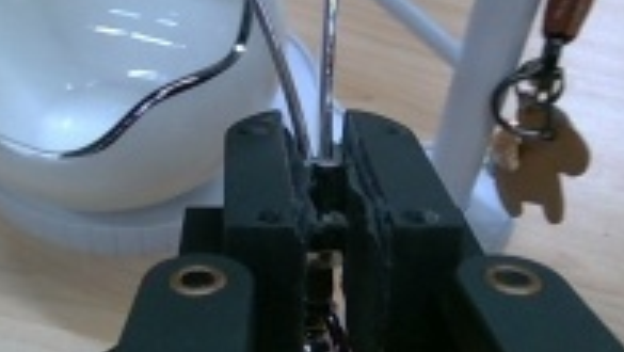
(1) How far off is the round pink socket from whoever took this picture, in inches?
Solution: I can't see the round pink socket here.
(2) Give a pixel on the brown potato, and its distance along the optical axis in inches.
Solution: I don't see a brown potato.
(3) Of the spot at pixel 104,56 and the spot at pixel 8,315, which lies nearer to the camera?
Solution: the spot at pixel 8,315
